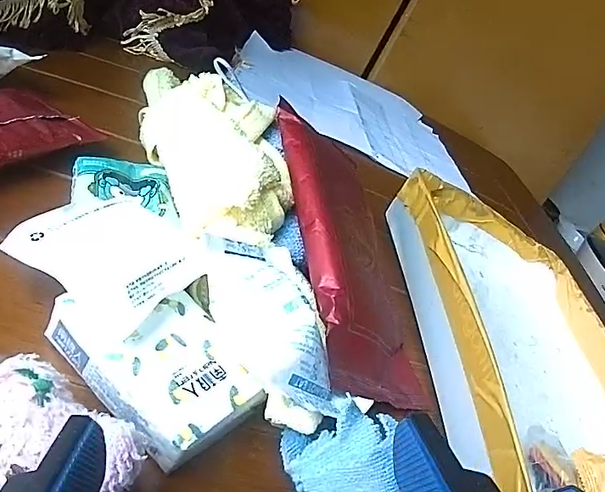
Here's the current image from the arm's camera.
Euclidean distance the surface at column 384, row 331 to the surface at column 26, row 75	0.30 m
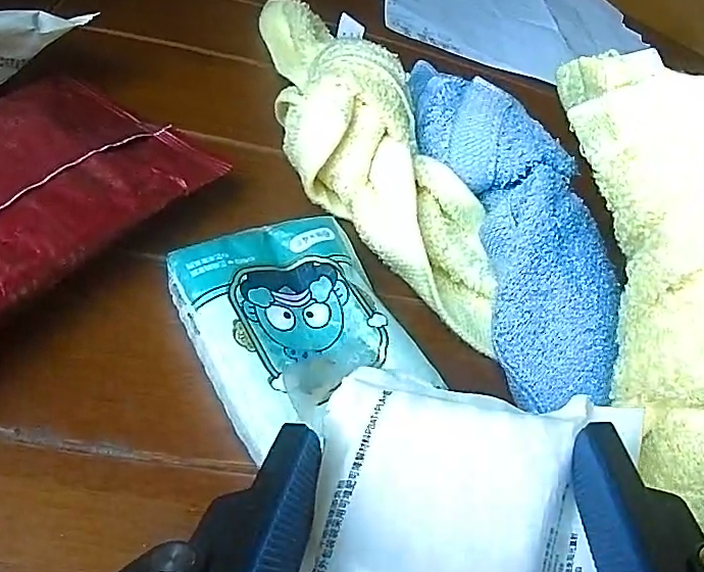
Euclidean distance the surface at column 398, row 191 to the surface at column 232, row 230	0.06 m
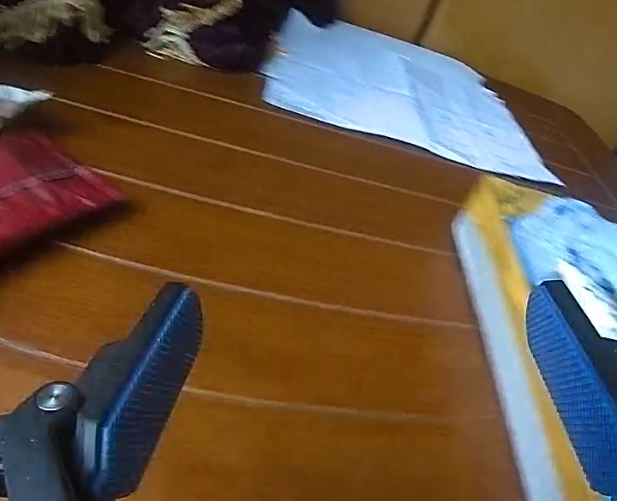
Euclidean distance the surface at column 428, row 247 to the surface at column 231, row 60	0.23 m
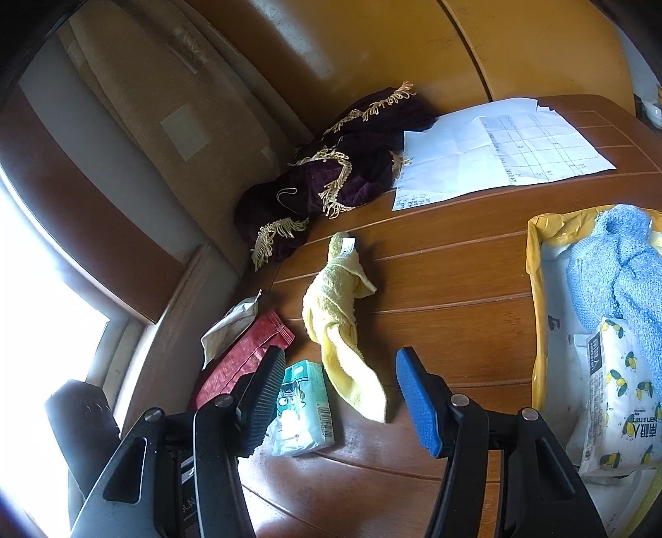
Euclidean distance the surface at column 171, row 156 to the surface at column 364, row 426	0.42 m
